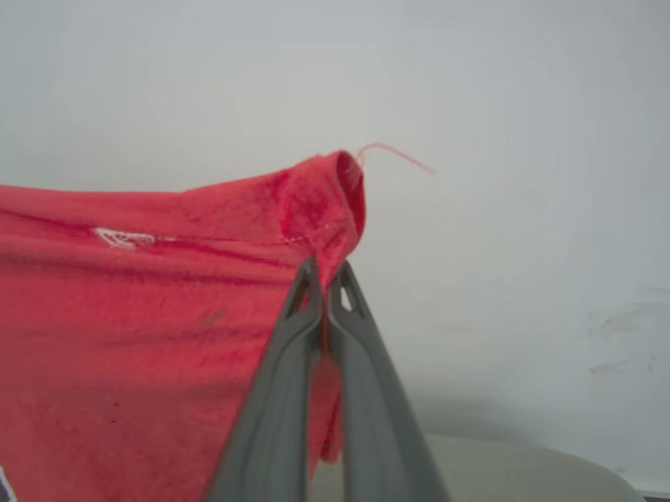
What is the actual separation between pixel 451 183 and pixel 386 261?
0.393 feet

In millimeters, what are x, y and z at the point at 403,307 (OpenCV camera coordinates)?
(92, 74, 461)

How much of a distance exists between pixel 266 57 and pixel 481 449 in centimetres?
51.2

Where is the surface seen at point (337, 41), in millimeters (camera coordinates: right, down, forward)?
(2, -198, 316)

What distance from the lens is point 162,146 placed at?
378mm

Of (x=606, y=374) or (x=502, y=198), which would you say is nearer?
(x=502, y=198)

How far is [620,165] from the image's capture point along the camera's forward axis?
1.158ft

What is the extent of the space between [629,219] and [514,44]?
237 mm

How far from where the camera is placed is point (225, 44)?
1.059ft

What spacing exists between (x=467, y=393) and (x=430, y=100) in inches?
16.96

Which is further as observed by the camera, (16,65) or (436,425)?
(436,425)

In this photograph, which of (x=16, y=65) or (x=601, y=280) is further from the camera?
(x=601, y=280)

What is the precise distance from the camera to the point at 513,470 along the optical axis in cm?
39.7

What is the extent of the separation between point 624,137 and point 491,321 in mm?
255

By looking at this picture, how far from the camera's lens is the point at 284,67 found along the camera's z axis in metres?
0.33

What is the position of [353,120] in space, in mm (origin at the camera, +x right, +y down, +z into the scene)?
(19, -135, 351)

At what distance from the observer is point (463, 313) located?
45.9 cm

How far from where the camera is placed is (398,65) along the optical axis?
12.73 inches

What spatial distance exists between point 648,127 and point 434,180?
211mm

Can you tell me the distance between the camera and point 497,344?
480mm

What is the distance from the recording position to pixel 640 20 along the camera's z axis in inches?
11.39

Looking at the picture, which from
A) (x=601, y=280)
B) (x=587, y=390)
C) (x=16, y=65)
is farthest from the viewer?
(x=587, y=390)

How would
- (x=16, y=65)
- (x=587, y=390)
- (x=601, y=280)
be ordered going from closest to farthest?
1. (x=16, y=65)
2. (x=601, y=280)
3. (x=587, y=390)
